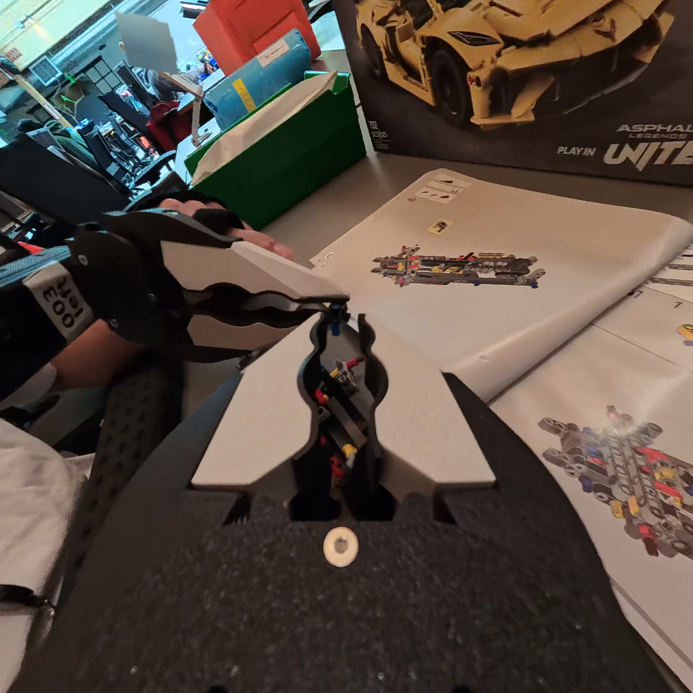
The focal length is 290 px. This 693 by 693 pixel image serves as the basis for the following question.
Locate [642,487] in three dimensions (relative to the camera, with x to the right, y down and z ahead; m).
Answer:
(0.137, 0.065, 0.135)

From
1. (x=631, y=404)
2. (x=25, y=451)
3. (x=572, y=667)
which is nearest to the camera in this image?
(x=572, y=667)

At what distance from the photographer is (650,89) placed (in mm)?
192

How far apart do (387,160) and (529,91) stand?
218 mm

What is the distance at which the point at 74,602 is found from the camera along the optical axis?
4.7 cm

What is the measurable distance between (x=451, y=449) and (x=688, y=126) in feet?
0.937

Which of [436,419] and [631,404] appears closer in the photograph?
[436,419]

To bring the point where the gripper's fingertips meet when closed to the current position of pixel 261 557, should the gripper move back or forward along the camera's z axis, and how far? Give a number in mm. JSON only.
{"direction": "back", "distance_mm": 104}

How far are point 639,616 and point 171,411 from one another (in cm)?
34.9

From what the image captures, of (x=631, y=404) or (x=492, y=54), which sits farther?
(x=492, y=54)

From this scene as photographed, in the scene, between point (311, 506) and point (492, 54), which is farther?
point (492, 54)

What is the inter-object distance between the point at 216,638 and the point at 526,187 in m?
0.363

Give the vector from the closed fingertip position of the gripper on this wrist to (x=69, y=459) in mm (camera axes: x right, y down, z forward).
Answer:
(-320, 146, 185)

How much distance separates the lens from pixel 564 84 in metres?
0.224

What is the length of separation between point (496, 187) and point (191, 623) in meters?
0.366

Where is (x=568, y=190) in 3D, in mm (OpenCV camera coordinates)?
(195, -137, 256)

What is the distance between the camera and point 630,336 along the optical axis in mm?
170

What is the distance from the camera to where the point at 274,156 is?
16.30 inches

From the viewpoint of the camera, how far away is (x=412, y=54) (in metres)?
0.302

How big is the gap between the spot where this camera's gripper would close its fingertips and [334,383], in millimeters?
85

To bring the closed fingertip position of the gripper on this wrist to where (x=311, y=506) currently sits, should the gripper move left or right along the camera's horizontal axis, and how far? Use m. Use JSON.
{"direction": "left", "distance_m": 0.022}

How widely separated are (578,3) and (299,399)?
311mm

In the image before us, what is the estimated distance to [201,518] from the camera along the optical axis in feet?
0.188

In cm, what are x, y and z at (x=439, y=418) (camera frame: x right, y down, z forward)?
(2.5, 1.9, 7.8)

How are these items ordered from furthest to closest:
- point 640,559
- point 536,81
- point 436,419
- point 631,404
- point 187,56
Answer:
point 187,56
point 536,81
point 631,404
point 640,559
point 436,419

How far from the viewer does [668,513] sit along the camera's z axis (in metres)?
0.127

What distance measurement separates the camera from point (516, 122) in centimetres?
26.8
